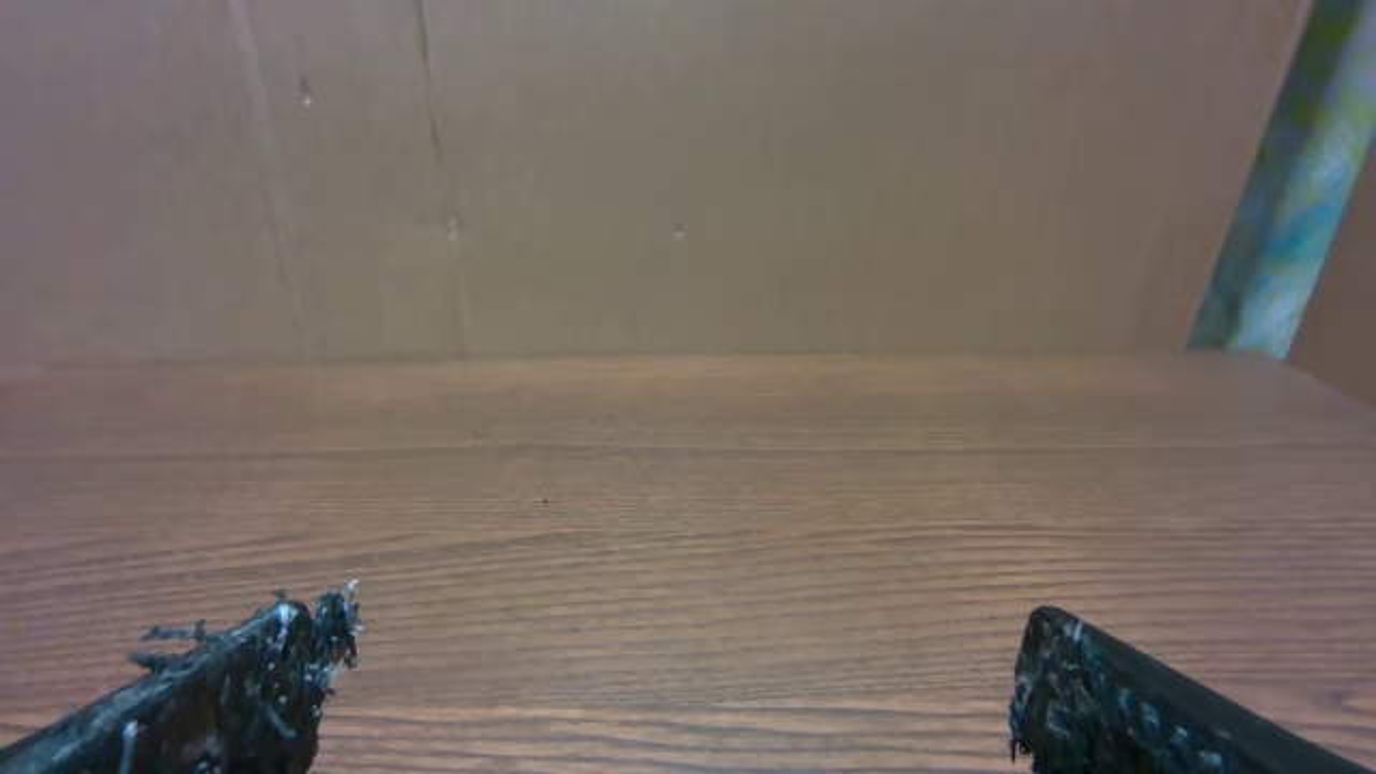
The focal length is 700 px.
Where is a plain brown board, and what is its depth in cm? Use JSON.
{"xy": [766, 175], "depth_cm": 57.8}
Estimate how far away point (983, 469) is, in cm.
46.8
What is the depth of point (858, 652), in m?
0.327
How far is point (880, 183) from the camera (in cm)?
58.1
